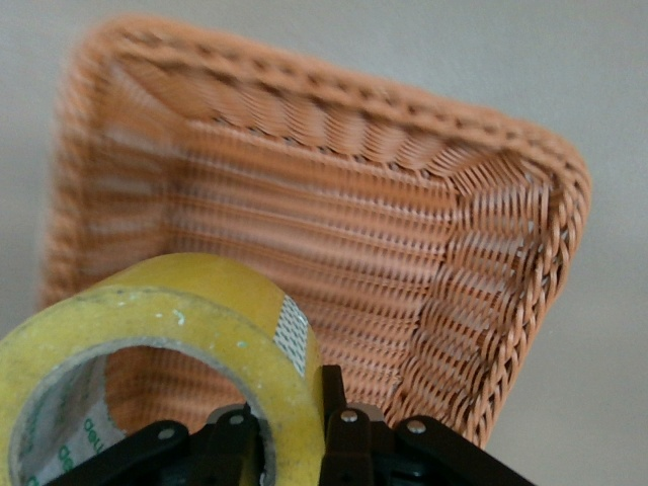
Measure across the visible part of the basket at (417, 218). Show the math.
Actual span ≈ 23.7 cm
Edge pixels: (56, 155), (554, 299)
Apparent span = √((554 - 56)² + (299 - 155)²) = 518 px
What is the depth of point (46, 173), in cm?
22.3
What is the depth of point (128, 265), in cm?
22.1
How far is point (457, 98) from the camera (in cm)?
22.4
